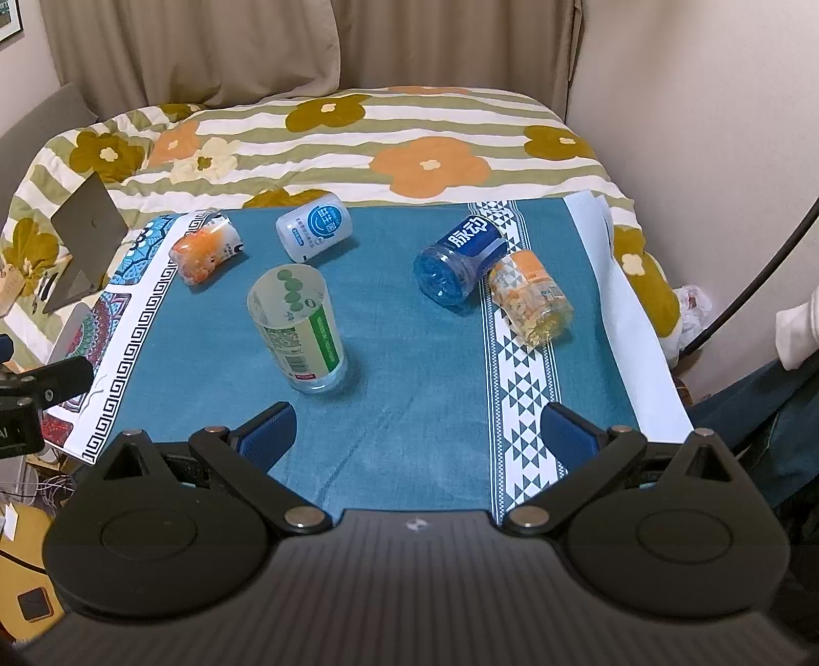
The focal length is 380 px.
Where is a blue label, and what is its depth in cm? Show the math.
Position in the image: (325, 218)
Edge pixels: (307, 222), (341, 222)
Size in pixels = 341 - 307 = 34 px
True size ~ 3.7 cm
Depth = focal length * true size / size in pixels = 380 * 3.7 / 34 = 41.4 cm
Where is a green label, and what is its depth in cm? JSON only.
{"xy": [320, 325], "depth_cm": 26.5}
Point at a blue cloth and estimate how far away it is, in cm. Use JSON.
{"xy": [402, 438], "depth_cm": 30.4}
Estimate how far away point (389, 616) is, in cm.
3.7
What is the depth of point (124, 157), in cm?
93.8
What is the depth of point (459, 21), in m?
1.06
